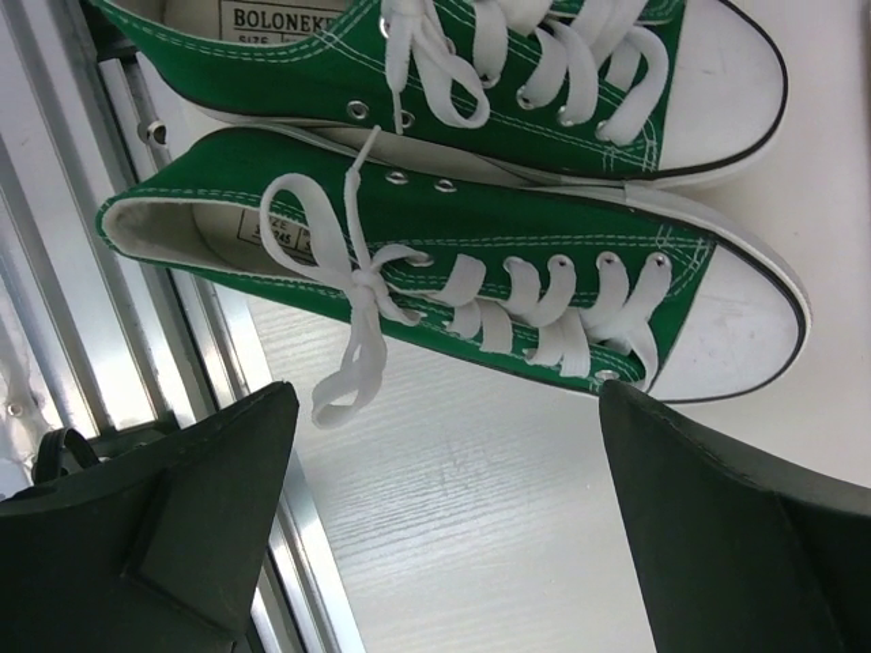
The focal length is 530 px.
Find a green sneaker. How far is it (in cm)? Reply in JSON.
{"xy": [573, 289], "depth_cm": 18.1}
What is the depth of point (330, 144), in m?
0.20
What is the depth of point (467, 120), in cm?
17.1
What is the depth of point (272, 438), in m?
0.13
